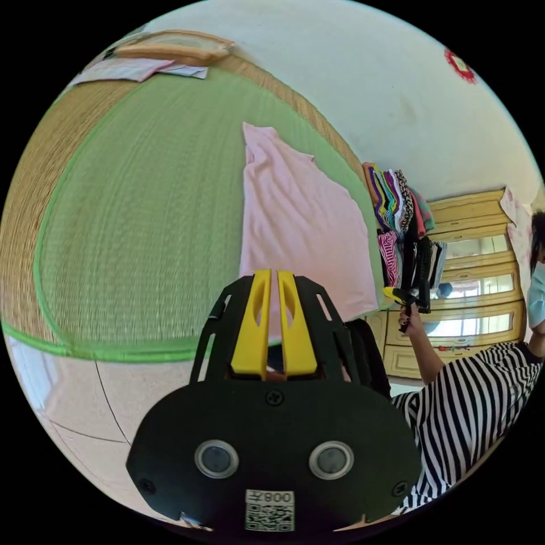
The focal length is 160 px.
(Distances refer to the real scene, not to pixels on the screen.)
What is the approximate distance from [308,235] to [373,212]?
0.903 meters

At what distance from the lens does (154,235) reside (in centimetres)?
17.8

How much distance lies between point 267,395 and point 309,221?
411 millimetres

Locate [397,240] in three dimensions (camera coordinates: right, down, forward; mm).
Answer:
(1111, -339, 1185)

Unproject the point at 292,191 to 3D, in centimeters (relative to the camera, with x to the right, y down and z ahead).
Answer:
(4.3, -21.6, 36.6)

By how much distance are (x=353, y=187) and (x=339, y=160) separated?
168 mm

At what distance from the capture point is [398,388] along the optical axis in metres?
1.240

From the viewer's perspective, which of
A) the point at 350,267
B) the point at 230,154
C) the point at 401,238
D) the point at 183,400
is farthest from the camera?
the point at 401,238

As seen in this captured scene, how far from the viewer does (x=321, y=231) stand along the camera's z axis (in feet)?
1.417

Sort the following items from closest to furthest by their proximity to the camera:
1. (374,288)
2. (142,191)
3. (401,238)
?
1. (142,191)
2. (374,288)
3. (401,238)

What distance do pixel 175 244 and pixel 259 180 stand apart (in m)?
0.215

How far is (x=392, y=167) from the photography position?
0.963 metres

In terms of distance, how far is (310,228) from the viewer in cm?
39.9

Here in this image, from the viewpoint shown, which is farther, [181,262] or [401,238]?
[401,238]

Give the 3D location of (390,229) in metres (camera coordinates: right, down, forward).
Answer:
(0.975, -0.404, 1.105)

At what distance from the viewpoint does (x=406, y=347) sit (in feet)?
4.489

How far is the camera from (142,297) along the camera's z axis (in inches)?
6.46

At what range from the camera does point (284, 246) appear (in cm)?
33.0

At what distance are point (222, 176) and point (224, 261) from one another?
160 mm

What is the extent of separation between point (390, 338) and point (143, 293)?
7.232ft

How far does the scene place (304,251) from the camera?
0.373 meters

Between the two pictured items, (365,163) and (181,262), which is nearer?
(181,262)

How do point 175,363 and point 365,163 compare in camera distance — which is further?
point 365,163
